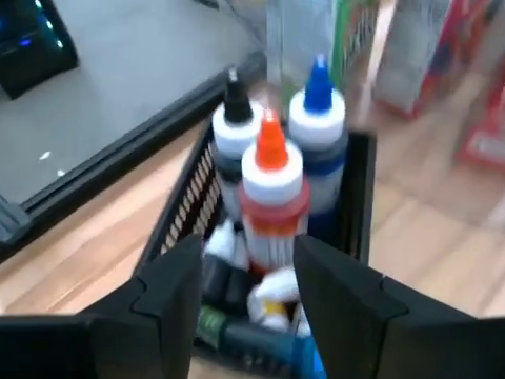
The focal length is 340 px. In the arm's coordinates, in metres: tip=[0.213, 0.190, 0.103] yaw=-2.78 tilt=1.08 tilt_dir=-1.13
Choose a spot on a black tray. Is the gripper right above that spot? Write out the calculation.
Black tray: at (192, 212)
Going straight down, the gripper lands at: (261, 327)
Offset right in the image ~ -0.039 m
Offset up in the image ~ 0.078 m
Image right, in the arm's axes = (cos(yaw), sin(yaw)) = (cos(-2.78), sin(-2.78)) = (-0.935, -0.354)
Image up, in the arm's axes = (-sin(yaw), cos(yaw)) = (0.354, -0.935)
Move = offset right * image right + offset up * image up = -0.039 * (-0.935, -0.354) + 0.078 * (0.354, -0.935) = (0.064, -0.059) m
Goal = tip + move = (0.213, 0.190) + (0.064, -0.059) = (0.277, 0.131) m
Distance to move = sqrt(0.064**2 + (-0.059)**2) = 0.087 m
Lined up (within 0.02 m)? 0.087 >= 0.02, so no
